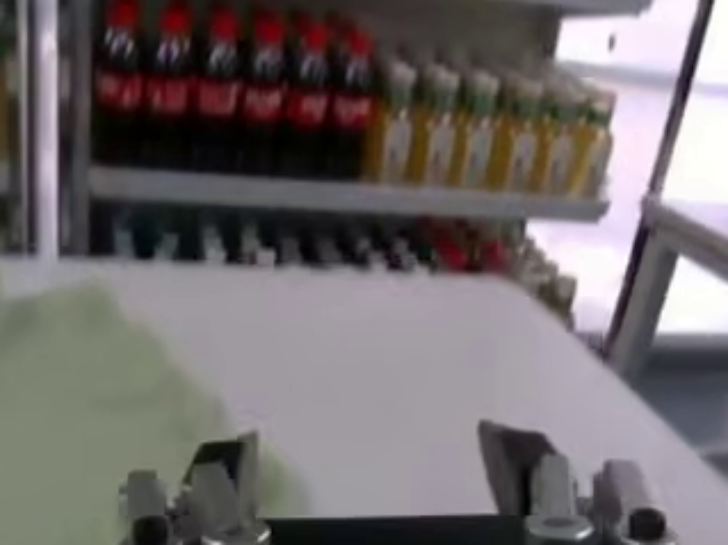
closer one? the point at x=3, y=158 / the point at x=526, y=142 The point at x=3, y=158.
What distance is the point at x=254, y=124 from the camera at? 118 centimetres.
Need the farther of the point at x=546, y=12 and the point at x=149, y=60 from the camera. The point at x=546, y=12.
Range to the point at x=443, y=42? 155 centimetres.
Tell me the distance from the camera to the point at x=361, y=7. 148 centimetres.
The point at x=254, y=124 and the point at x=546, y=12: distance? 75 centimetres.
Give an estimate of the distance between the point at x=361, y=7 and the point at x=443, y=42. 19 centimetres.
